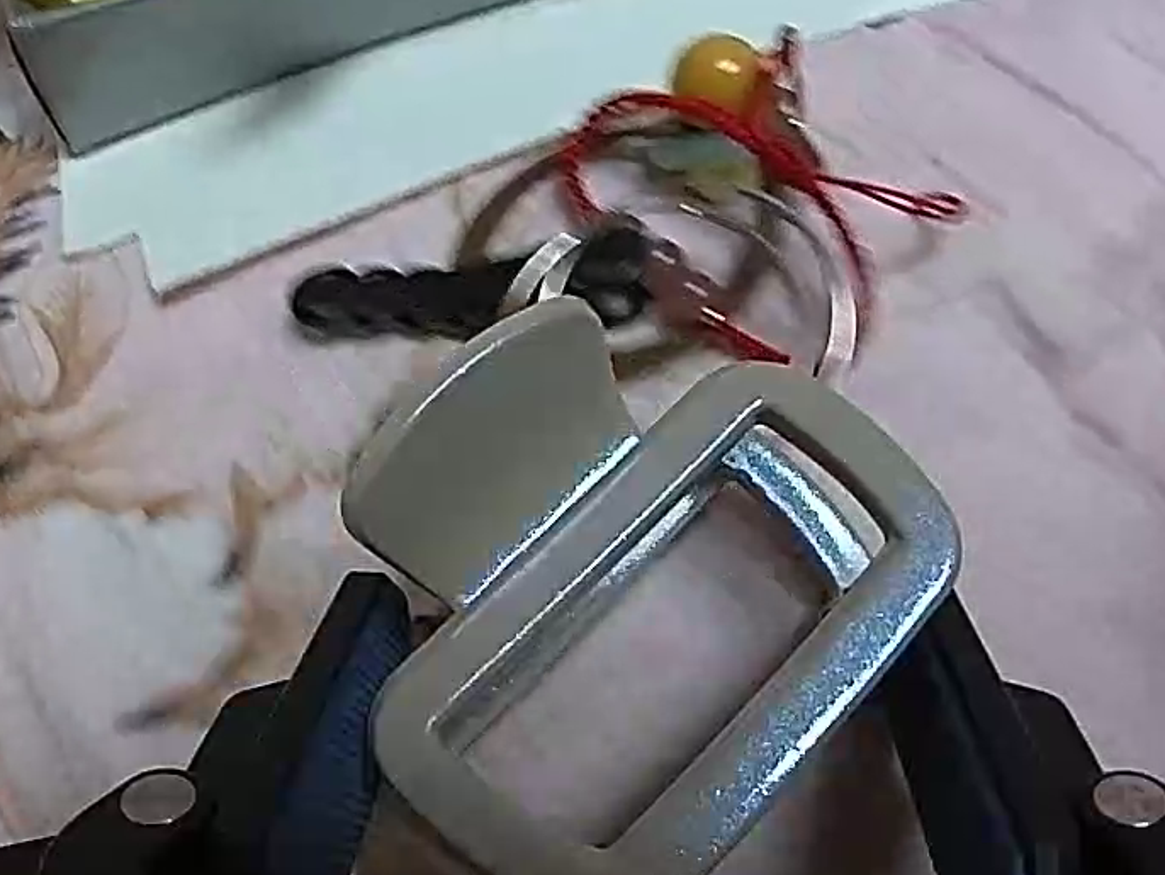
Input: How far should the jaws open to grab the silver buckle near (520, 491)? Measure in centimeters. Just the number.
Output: 5.1
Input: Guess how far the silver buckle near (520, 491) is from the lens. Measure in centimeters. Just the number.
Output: 10.7
